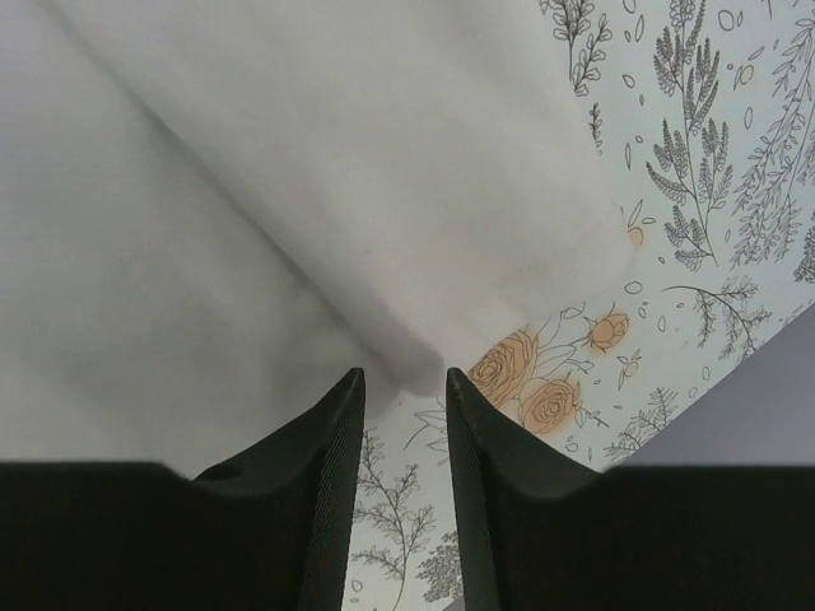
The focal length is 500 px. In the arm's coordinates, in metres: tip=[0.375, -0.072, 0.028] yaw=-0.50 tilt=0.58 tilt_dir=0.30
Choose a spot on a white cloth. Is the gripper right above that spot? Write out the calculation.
White cloth: at (403, 143)
Where the gripper would land: (389, 357)
Error right in the picture ≈ 0.006 m
Error up in the picture ≈ 0.064 m
Picture right, in the arm's axes = (cos(yaw), sin(yaw)) = (cos(-0.50), sin(-0.50)) = (0.878, -0.479)
Picture up, in the arm's axes = (-sin(yaw), cos(yaw)) = (0.479, 0.878)
Move = error right · picture right + error up · picture up = 0.006 · (0.878, -0.479) + 0.064 · (0.479, 0.878) = (0.036, 0.053) m
New position = tip + move = (0.375, -0.072) + (0.036, 0.053) = (0.411, -0.019) m
Distance to move = √(0.036² + 0.053²) = 0.064 m
Lined up (within 0.02 m)? 0.064 ≥ 0.02, so no
